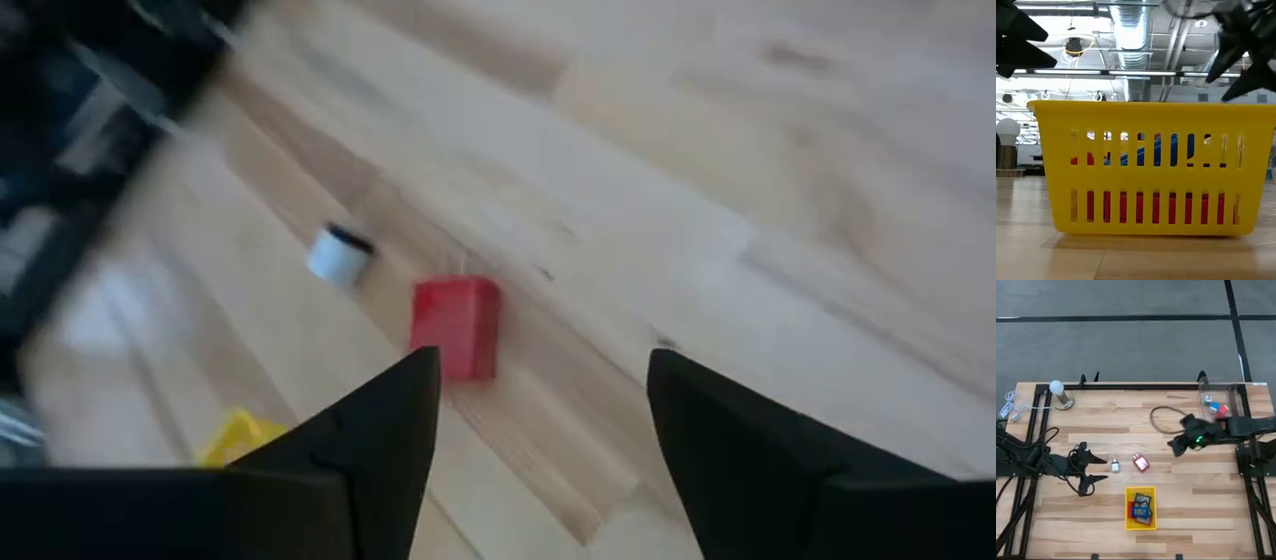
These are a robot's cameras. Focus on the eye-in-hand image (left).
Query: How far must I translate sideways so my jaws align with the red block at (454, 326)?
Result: 0.036 meters to the left
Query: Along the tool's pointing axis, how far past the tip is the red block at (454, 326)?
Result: Roughly 0.148 meters
